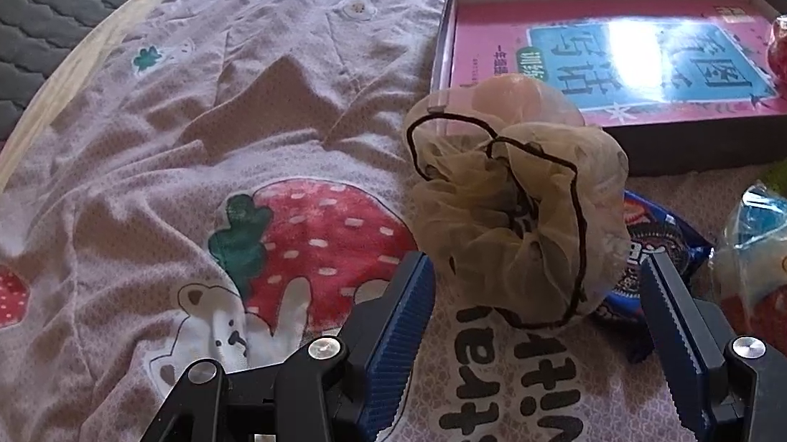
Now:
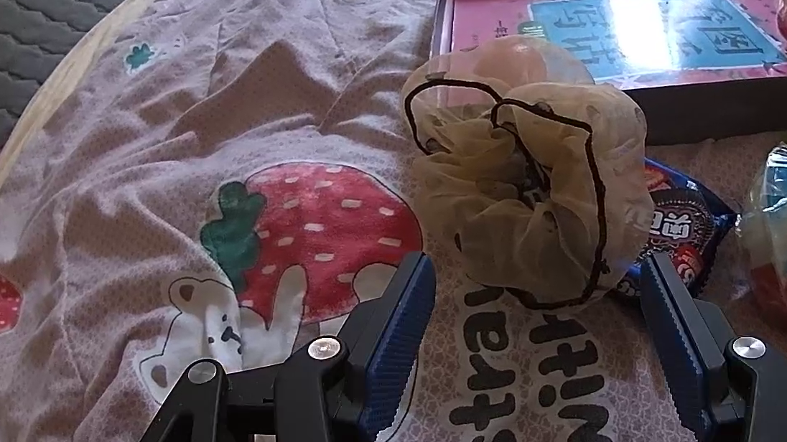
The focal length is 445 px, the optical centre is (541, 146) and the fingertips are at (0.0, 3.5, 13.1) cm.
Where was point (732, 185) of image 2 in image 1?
[710, 218]
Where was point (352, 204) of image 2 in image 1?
[355, 222]
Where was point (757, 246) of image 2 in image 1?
[727, 279]
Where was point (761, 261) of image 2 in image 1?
[730, 293]
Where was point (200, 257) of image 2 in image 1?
[209, 265]
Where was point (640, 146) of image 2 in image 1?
[622, 184]
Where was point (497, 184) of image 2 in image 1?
[490, 211]
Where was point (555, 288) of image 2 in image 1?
[538, 310]
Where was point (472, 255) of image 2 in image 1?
[465, 277]
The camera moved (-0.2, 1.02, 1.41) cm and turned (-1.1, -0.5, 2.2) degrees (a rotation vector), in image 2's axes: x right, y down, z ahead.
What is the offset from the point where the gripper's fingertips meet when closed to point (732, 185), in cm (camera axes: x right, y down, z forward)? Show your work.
Match in image 1: (710, 218)
Lens distortion: too large to triangulate
Depth by eye ~ 19.5 cm
Right of the camera ~ 9.0 cm
Down from the camera ~ 1.8 cm
From the fingertips = (right, down, depth) - fingertips = (9.0, 1.8, 19.5) - (0.0, 3.5, 13.1) = (9.0, -1.7, 6.4) cm
Between the fingers? no
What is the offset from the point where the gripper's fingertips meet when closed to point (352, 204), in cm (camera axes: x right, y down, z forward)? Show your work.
Match in image 1: (355, 222)
Lens distortion: too large to triangulate
Depth by eye ~ 17.7 cm
Right of the camera ~ -8.1 cm
Down from the camera ~ 2.5 cm
From the fingertips = (right, down, depth) - fingertips = (-8.1, 2.5, 17.7) - (0.0, 3.5, 13.1) = (-8.1, -1.0, 4.6) cm
Between the fingers? no
